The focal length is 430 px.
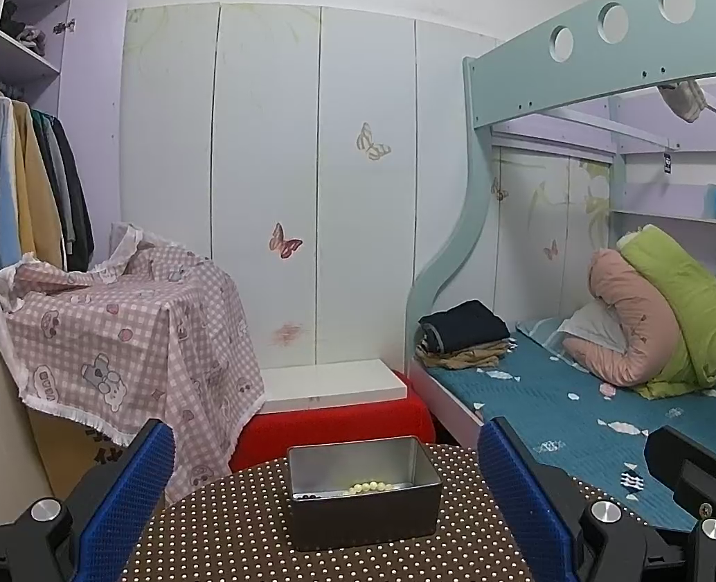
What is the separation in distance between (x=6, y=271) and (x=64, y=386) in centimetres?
29.6

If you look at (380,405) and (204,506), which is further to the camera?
(380,405)

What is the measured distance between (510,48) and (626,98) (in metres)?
0.977

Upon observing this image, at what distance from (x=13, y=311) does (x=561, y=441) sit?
4.681ft

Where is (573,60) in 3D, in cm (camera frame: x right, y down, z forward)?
(64.7, -68.2, 102.1)

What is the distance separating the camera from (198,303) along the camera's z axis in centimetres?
102.8

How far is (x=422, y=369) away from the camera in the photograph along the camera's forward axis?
1665 mm

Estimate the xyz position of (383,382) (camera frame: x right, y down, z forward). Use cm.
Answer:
(9.7, 33.3, 155.1)

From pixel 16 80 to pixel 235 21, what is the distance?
0.867m

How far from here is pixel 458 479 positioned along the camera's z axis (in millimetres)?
474

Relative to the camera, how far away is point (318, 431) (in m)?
1.377

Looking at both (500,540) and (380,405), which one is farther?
(380,405)

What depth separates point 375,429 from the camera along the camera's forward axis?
1.439 m

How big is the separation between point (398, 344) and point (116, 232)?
3.966 ft

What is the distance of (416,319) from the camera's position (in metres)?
1.769

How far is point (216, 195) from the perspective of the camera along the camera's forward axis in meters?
1.506

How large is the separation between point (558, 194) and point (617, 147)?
0.508 meters

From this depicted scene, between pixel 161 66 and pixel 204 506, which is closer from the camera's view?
pixel 204 506

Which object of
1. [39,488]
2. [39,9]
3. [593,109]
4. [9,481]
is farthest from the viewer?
[593,109]

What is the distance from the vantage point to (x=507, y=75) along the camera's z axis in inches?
54.16

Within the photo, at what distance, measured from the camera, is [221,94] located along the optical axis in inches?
56.58

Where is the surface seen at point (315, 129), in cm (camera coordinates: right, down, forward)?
(-15.6, -61.8, 156.0)

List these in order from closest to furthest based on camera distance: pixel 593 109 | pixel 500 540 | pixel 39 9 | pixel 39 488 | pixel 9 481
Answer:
pixel 500 540
pixel 9 481
pixel 39 488
pixel 39 9
pixel 593 109
